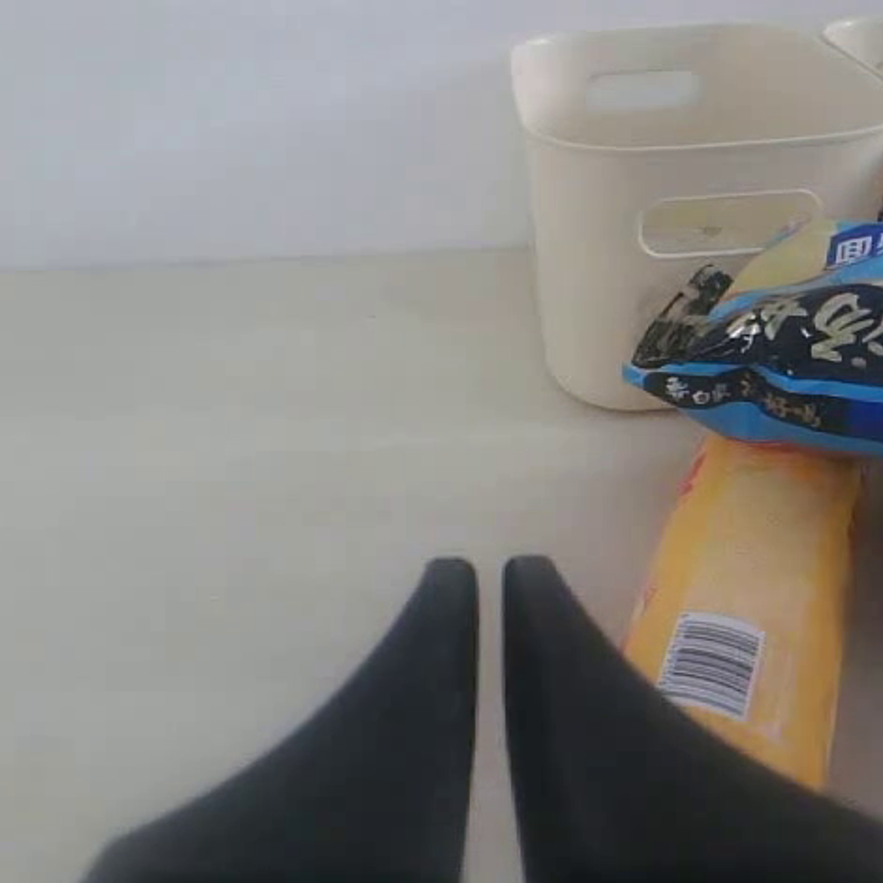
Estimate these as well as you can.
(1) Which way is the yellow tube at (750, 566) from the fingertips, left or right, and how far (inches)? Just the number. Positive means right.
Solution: +3.0
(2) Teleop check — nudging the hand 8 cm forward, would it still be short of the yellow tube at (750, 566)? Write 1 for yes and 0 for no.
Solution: 1
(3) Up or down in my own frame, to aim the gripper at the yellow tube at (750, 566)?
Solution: down
